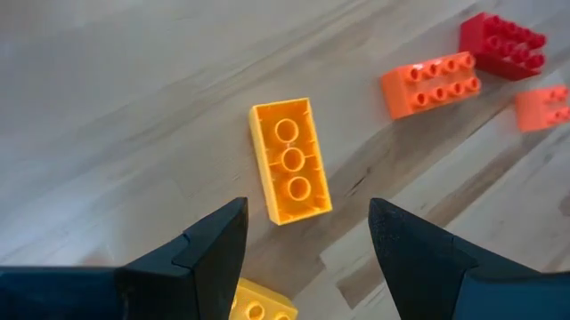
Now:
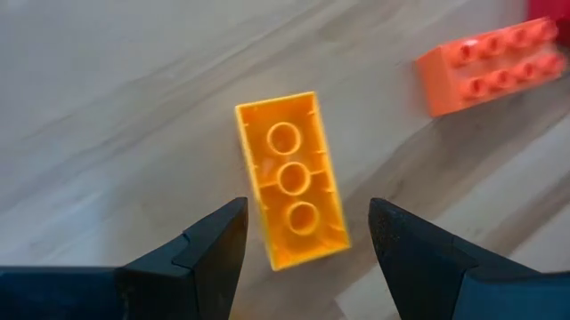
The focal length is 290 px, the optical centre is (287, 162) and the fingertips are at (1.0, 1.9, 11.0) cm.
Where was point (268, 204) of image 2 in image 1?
[274, 177]
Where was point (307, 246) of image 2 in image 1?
[301, 209]
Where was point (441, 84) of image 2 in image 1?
[397, 95]
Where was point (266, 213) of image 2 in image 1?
[273, 184]
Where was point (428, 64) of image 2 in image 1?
[389, 80]
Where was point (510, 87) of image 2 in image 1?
[445, 100]
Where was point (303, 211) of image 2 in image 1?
[299, 183]
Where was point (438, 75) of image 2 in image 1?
[395, 89]
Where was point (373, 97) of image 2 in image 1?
[349, 103]
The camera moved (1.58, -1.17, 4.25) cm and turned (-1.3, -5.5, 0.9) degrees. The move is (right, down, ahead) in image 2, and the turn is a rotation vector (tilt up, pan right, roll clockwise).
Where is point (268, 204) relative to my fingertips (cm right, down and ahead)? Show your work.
In image 1: (274, 177)
Lens distortion: small
Corrected for the turn = (274, 177) rotated by (1.3, 5.5, -0.9) degrees = (302, 170)
Shift in x = 302 - 268 = 34 px
Pixels from centre = 302 - 287 = 15 px
Depth = (focal length * move right - pixels from centre * move ahead) / shift = (290 * 1.58 - 15 * 4.25) / 34 = (458.2 - 63.75) / 34 = 394.45 / 34 = 11.6 cm
Right of the camera = (x - centre x) * depth / focal length = (268 - 287) * 11.6 / 290 = -0.8 cm
Down from the camera = (y - centre y) * depth / focal length = (204 - 162) * 11.6 / 290 = 1.7 cm
From the fingertips = (right, down, depth) - fingertips = (-0.8, 1.7, 11.6) - (1.0, 1.9, 11.0) = (-1.8, -0.2, 0.6) cm
Is that point where the fingertips would close? maybe
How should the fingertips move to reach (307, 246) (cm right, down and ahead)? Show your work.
In image 1: (301, 209)
Lens distortion: small
Corrected for the turn = (301, 209) rotated by (1.3, 5.5, -0.9) degrees = (330, 202)
Shift in y = 202 - 246 = -44 px
Pixels from centre = 202 - 162 = 40 px
Depth = (focal length * move down - pixels from centre * move ahead) / shift = (290 * (-1.17) - 40 * 4.25) / (-44) = (-339.3 - 170) / (-44) = -509.3 / (-44) = 11.6 cm
Right of the camera = (x - centre x) * depth / focal length = (307 - 287) * 11.6 / 290 = 0.8 cm
Down from the camera = (y - centre y) * depth / focal length = (246 - 162) * 11.6 / 290 = 3.4 cm
From the fingertips = (right, down, depth) - fingertips = (0.8, 3.4, 11.6) - (1.0, 1.9, 11.0) = (-0.2, 1.5, 0.6) cm
Is that point where the fingertips would close? maybe
